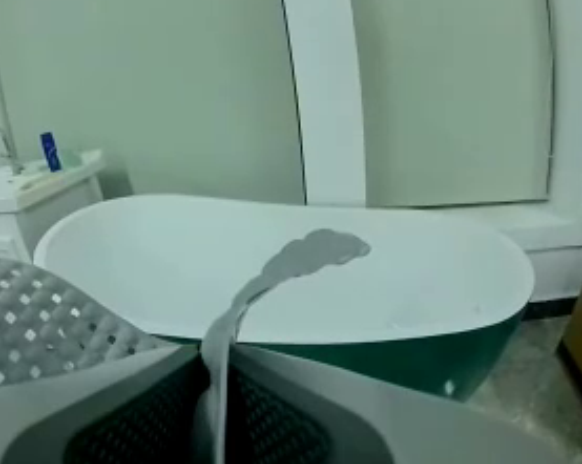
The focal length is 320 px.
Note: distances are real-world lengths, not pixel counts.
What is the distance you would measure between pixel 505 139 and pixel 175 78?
1188 mm

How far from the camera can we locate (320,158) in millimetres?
1000

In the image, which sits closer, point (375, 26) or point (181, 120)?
point (375, 26)

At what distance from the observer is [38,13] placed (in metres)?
0.89

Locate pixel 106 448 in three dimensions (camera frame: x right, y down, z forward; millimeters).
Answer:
(-42, 54, 62)

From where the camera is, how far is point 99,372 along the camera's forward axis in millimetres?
77

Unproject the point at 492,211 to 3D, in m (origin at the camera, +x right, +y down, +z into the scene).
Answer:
(0.721, -0.061, 1.087)

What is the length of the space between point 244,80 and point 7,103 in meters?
1.19

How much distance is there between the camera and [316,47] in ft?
2.79

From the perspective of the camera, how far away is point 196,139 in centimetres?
112.1

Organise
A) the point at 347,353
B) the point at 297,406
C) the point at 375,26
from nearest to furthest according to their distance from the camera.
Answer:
the point at 297,406 < the point at 347,353 < the point at 375,26

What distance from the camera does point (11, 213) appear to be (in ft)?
2.17

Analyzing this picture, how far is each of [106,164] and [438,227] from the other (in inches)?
49.08

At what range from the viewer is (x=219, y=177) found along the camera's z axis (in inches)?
46.41

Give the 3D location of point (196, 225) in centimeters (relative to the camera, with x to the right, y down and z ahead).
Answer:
(-29.4, -1.7, 96.5)

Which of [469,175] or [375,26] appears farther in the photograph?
[469,175]

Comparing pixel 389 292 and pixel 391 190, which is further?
pixel 391 190

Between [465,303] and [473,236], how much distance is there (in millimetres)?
176

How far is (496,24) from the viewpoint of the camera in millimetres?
846

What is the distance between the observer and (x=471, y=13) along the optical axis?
84.2cm

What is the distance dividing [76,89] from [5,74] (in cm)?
47.0

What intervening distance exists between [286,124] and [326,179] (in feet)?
0.82

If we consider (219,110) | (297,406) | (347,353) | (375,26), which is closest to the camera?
(297,406)
